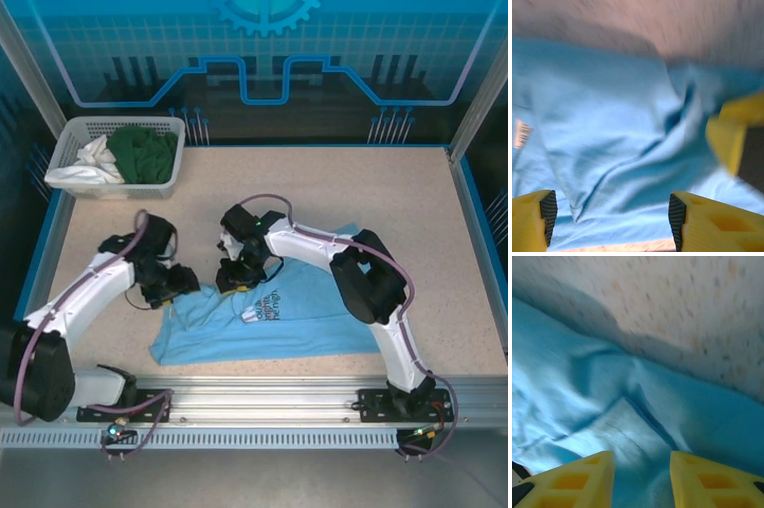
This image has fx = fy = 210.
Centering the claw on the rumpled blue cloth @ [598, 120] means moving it 9 millimeters to the left and 15 millimeters up.
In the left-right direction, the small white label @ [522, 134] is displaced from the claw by 67 millimeters to the left.
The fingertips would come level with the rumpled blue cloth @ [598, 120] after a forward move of 53 millimeters.
